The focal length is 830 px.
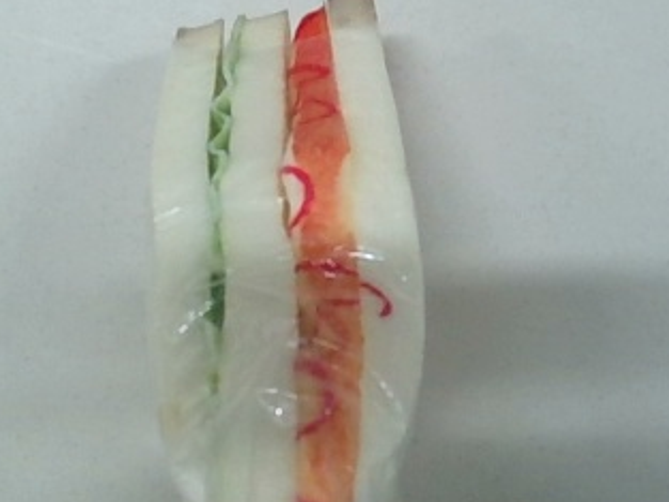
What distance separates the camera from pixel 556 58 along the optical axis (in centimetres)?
22.8

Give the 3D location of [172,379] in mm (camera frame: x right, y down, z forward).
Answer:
(-29, 23, 149)

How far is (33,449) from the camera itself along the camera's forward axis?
0.236 m

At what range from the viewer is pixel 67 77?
22.4 cm

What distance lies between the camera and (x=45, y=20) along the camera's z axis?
0.222 meters

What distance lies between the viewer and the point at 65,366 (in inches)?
9.19

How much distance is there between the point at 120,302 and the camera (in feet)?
0.761

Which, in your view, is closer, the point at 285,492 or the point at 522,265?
the point at 285,492

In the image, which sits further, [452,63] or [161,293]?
[452,63]

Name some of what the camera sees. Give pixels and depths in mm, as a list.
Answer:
- sandwich (287, 325): 147 mm

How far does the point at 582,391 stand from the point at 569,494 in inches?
1.22

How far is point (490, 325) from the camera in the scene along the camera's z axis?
0.237 m

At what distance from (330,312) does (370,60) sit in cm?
6.3

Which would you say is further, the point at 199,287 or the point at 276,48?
the point at 276,48

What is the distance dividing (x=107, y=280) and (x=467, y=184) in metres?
0.103

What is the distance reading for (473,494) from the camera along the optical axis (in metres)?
0.242

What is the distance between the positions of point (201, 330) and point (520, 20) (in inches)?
5.22

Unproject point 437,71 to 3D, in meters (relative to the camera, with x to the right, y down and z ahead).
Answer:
(0.028, -0.050, 0.228)
